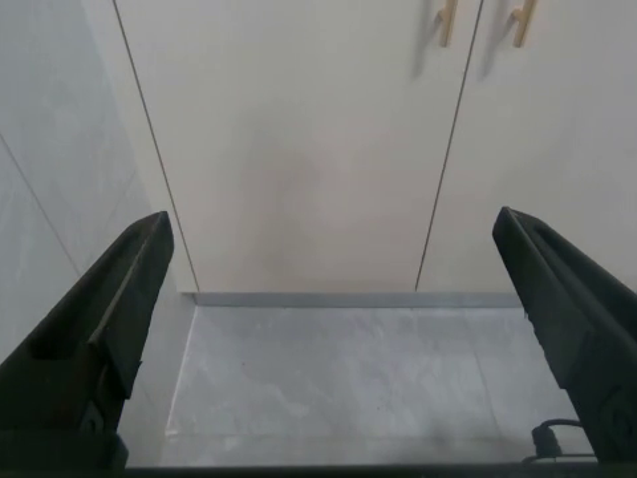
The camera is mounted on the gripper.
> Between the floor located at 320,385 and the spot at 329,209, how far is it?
approximately 33.7 cm
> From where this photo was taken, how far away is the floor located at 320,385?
approximately 78.8 cm
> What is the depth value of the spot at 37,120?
approximately 39.1 cm
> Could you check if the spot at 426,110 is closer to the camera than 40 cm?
no
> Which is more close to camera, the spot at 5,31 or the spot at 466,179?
the spot at 5,31
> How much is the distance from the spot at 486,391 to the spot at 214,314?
approximately 54.5 cm
